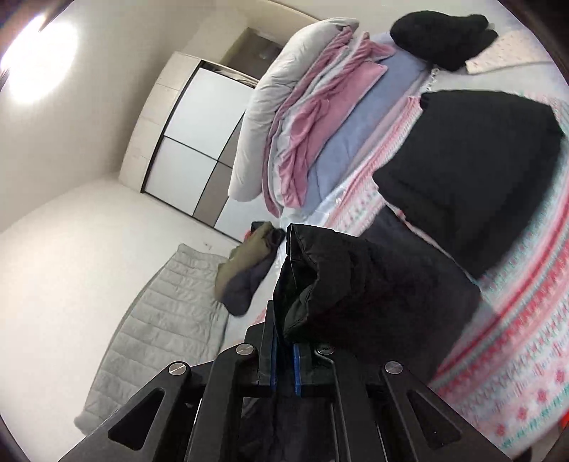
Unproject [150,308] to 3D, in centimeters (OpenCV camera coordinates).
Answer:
(-88.2, 39.1, 119.7)

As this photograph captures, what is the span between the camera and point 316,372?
0.228ft

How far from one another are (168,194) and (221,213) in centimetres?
74.8

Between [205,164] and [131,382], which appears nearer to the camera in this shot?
[131,382]

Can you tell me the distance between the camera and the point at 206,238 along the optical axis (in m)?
2.40

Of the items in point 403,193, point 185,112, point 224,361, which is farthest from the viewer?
point 185,112

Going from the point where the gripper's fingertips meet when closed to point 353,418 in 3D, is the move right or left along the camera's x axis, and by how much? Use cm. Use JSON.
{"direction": "right", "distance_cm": 1.7}

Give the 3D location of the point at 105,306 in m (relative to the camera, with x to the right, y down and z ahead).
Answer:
(-1.173, 0.378, 1.019)

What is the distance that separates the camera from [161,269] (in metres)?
1.55

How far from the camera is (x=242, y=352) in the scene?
0.245 feet

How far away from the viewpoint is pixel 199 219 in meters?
2.57

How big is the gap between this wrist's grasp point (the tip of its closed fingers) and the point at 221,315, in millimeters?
1424

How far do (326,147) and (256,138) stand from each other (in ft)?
0.89

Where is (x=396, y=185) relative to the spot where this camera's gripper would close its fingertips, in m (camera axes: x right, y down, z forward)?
(0.224, -0.164, 0.256)

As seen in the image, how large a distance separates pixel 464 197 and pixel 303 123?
0.64 metres

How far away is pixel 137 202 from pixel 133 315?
1.67m

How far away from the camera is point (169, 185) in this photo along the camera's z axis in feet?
7.65

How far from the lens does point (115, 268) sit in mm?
1312

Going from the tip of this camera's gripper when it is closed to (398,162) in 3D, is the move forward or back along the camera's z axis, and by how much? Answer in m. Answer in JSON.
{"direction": "forward", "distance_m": 0.253}

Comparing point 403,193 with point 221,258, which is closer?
point 403,193

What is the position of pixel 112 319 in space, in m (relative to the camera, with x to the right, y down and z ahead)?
(-1.082, 0.444, 0.991)

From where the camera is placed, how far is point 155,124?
1.92 metres

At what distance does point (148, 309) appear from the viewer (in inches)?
46.33

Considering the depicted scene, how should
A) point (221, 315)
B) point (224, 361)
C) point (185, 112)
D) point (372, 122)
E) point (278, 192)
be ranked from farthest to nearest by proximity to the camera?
point (185, 112), point (221, 315), point (278, 192), point (372, 122), point (224, 361)

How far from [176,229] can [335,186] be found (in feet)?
6.54

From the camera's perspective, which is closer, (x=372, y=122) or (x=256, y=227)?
(x=372, y=122)

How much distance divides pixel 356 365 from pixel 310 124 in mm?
788
